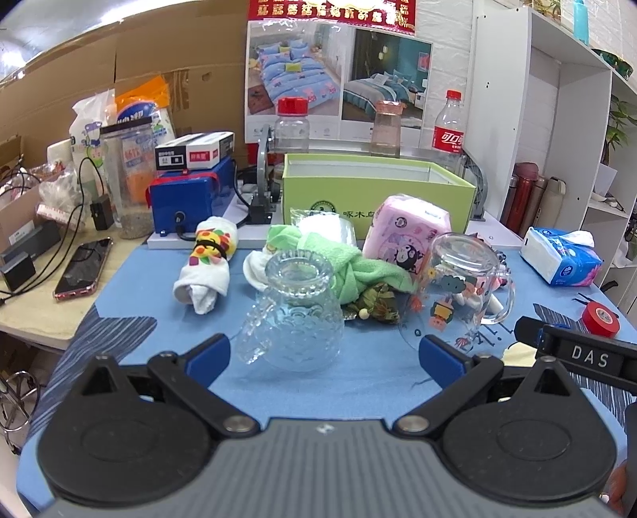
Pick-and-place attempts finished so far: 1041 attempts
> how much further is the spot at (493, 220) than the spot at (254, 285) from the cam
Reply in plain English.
The range offset of the spot at (493, 220) beyond the spot at (254, 285) is 0.228 m.
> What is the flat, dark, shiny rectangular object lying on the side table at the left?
It is a phone.
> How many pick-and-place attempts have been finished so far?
So far, 1041 attempts have been finished.
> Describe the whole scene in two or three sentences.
A black and grey gripper reaches over a table with a blue cloth, where a glass jar, a clear mug, a green towel and a pink package are gathered. Behind them are a long green box, bottles and a poster of beds, with a white shelf on the right. A side table on the left holds a phone, black cables and other clutter.
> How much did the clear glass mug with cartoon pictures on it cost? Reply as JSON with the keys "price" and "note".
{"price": null, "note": "The photo does not show what the mug cost, so I can't tell."}
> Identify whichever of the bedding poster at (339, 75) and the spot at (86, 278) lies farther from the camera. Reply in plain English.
In this photo, of the bedding poster at (339, 75) and the spot at (86, 278), the more distant one is the bedding poster at (339, 75).
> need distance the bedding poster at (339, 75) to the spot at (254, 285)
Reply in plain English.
The distance separating the bedding poster at (339, 75) and the spot at (254, 285) is roughly 0.490 m.
